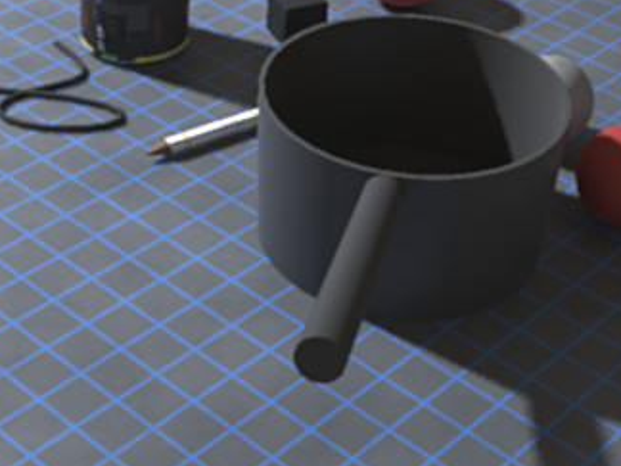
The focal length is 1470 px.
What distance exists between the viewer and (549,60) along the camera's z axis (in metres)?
0.91

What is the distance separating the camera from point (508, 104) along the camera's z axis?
0.86 meters

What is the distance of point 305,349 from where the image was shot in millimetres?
590

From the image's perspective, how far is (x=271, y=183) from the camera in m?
0.79

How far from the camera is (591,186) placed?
846 mm

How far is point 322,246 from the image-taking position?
77.7 cm

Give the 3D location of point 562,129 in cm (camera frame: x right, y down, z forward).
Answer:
(13.2, -5.4, 77.4)

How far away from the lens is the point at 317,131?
35.07 inches

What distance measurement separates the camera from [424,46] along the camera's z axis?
875mm

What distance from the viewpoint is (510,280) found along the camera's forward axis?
80.2cm
